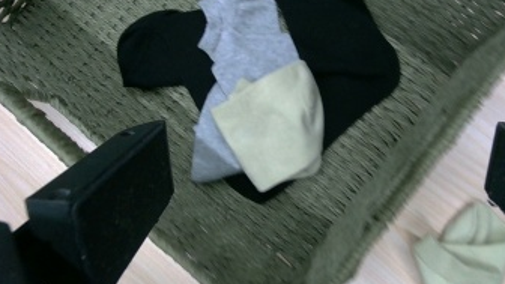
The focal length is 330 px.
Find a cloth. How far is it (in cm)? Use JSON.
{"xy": [269, 117], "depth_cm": 25.7}
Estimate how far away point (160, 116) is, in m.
0.303
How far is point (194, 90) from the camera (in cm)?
29.1
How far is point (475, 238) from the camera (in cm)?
27.1
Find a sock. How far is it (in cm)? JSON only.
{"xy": [244, 42], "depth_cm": 28.3}
